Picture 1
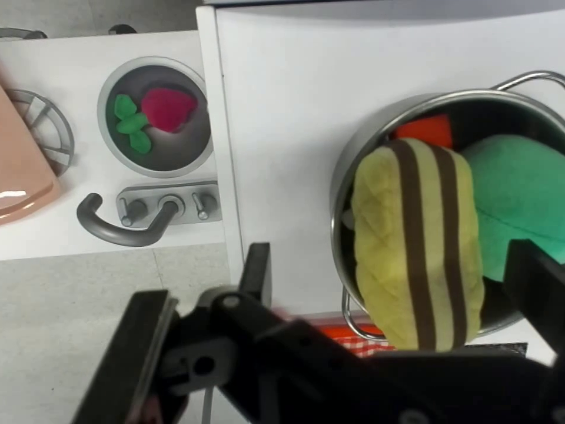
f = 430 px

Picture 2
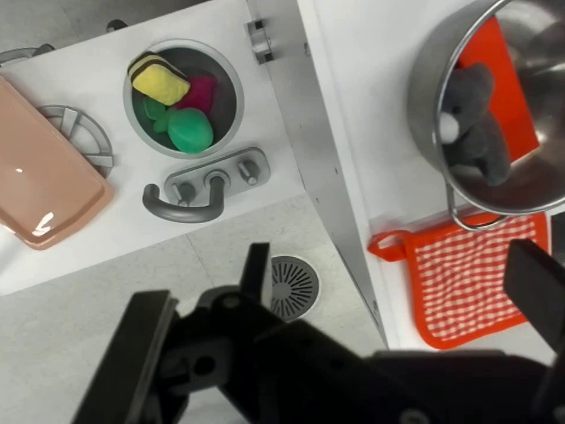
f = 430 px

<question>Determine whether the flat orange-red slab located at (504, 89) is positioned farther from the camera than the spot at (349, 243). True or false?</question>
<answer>false</answer>
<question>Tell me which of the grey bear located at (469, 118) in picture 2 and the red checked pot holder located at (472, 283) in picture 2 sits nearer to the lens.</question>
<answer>the grey bear</answer>
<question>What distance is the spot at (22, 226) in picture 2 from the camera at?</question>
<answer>The depth is 0.645 m.</answer>
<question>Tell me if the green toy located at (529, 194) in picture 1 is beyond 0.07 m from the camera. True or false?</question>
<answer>true</answer>
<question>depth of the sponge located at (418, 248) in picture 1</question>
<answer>It's 0.159 m away.</answer>
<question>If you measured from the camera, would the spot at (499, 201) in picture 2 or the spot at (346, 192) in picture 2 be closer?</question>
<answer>The closer one is the spot at (499, 201) in picture 2.</answer>
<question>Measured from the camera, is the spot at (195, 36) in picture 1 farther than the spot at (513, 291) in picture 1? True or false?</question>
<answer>true</answer>
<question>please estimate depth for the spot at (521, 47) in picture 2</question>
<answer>0.245 m.</answer>
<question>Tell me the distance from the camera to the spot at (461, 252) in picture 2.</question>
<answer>I'd estimate 0.299 m.</answer>
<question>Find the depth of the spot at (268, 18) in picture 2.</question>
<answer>Estimated at 0.396 m.</answer>
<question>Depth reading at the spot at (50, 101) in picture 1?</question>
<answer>Around 0.600 m.</answer>
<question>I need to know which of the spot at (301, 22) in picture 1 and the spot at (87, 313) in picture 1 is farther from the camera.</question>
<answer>Looks like the spot at (87, 313) in picture 1.</answer>
